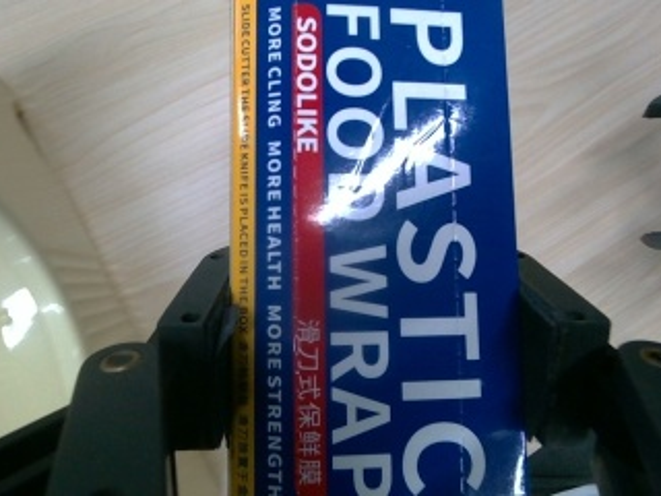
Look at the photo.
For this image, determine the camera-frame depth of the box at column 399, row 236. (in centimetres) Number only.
8.3
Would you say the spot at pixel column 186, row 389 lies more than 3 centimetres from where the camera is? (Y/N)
Y
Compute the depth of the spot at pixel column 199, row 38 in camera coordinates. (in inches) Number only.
12.4
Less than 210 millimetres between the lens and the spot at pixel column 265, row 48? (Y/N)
Y
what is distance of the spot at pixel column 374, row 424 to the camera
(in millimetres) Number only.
78
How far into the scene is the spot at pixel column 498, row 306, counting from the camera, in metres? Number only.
0.082
